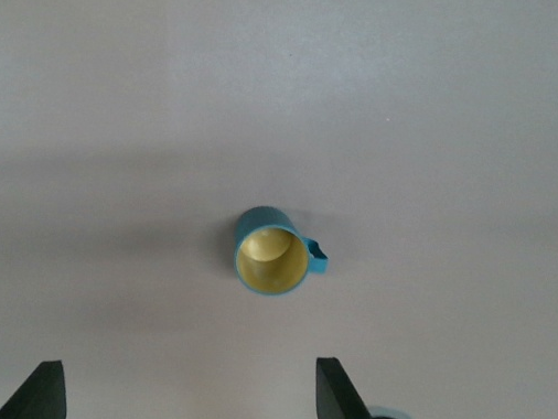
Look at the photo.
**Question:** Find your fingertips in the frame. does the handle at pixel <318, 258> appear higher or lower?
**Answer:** The handle at pixel <318, 258> is higher in the frame.

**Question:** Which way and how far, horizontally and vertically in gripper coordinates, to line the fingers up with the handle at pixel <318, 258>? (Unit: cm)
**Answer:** In the gripper frame, pointing the fingers straight at the handle at pixel <318, 258> calls for a shift of 13 centimeters right and 3 centimeters down.

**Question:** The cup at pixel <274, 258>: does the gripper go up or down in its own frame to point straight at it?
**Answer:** To aim directly at the cup at pixel <274, 258>, the end effector must shift, in its own frame, down.

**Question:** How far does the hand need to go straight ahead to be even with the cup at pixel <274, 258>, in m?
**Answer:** Approx. 0.38 meters.

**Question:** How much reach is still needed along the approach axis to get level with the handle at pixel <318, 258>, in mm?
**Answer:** 313 millimeters in the pointing direction.

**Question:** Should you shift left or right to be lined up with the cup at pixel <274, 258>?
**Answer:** For the cup at pixel <274, 258>, it's right.

